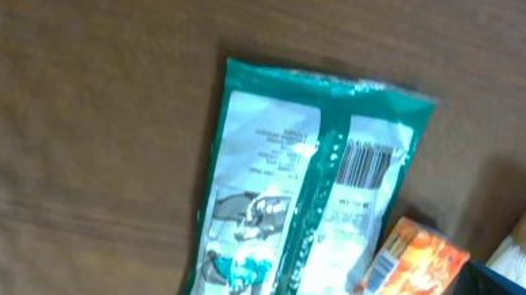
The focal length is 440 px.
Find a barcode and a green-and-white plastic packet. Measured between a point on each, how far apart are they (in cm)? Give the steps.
Barcode: at (364, 163), depth ~ 29.1 cm
Green-and-white plastic packet: at (317, 133), depth ~ 28.2 cm
Gap across the image ~ 3.9 cm
Depth gap = 29.1 - 28.2 = 0.9 cm
Distance = sqrt(gap across the image**2 + depth gap**2) = sqrt(3.9**2 + 0.9**2) = 4.0 cm
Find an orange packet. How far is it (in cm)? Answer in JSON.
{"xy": [416, 264], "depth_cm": 29.7}
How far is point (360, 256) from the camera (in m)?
0.312
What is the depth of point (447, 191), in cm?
31.5
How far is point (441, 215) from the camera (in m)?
0.320
